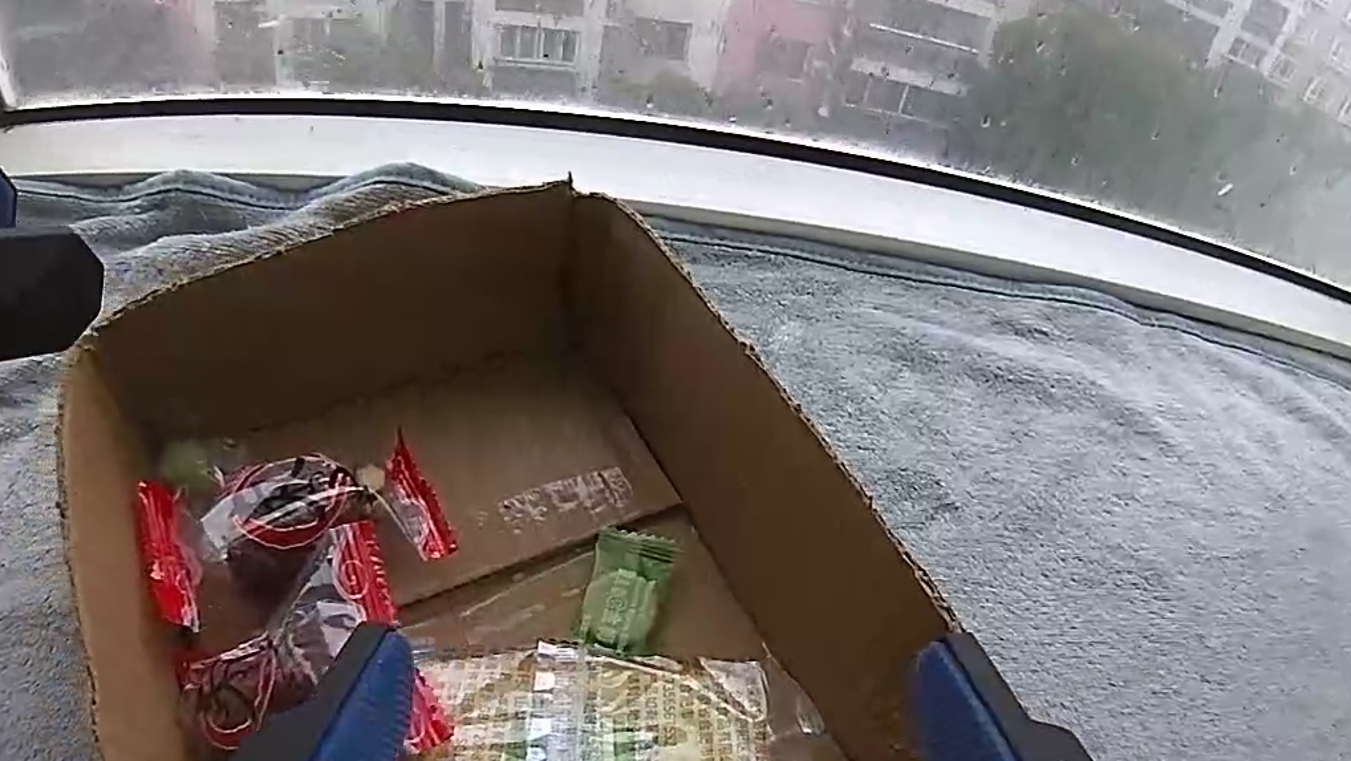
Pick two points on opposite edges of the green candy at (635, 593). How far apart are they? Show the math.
True size ≈ 2.3 cm
Edges: (587, 583), (668, 601)
Size in the image = √((668 − 587)² + (601 − 583)²) = 83 px
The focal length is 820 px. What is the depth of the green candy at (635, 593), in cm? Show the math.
Depth = focal length × true size ÷ size in the image = 820 × 2.3 ÷ 83 = 22.7 cm
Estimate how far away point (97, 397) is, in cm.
18.5
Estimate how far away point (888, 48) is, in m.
0.306
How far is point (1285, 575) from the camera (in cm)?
26.5
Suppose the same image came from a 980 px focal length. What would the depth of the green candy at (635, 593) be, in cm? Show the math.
Depth = focal length × true size ÷ size in the image = 980 × 2.3 ÷ 83 = 27.2 cm
